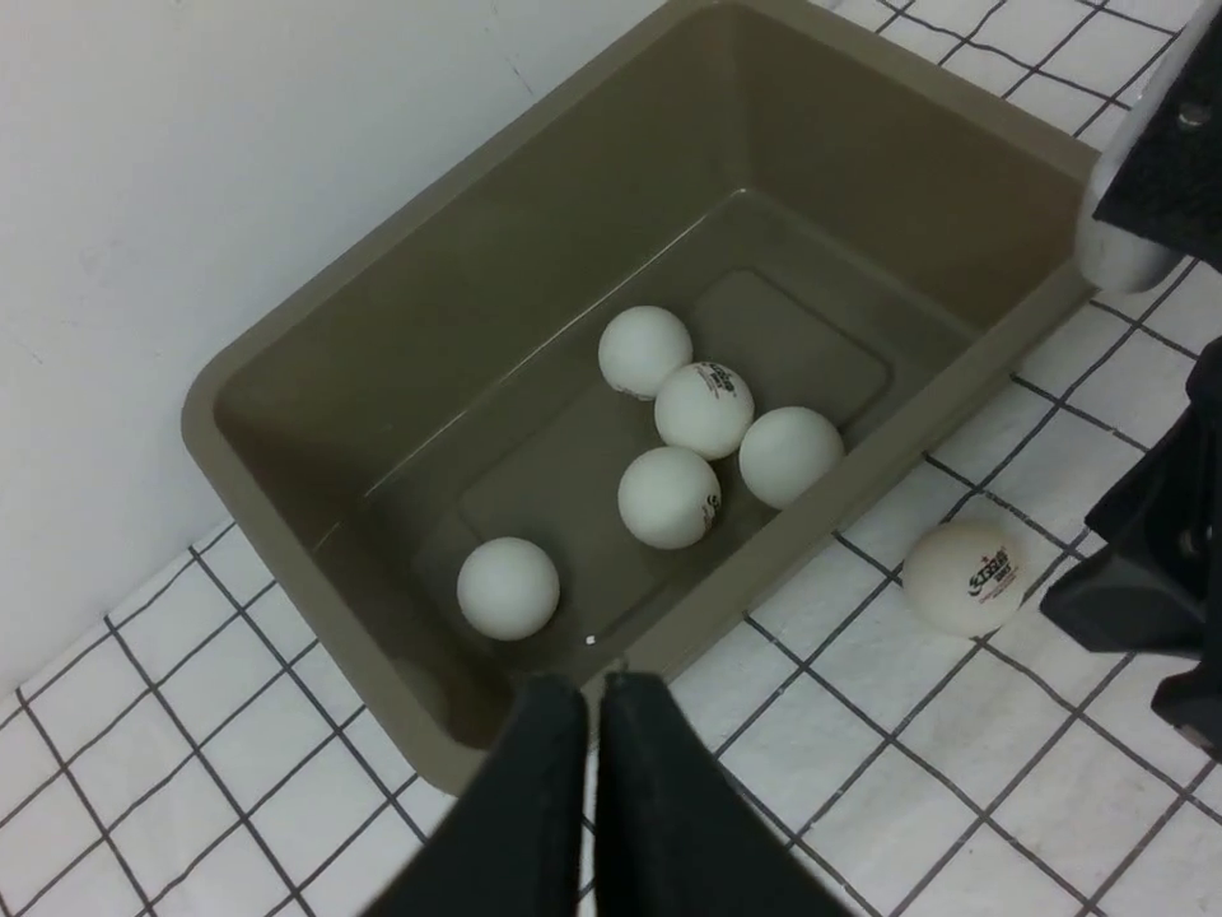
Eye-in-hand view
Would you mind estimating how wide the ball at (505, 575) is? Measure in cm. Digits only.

3.9

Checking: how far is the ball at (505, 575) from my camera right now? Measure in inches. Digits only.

17.1

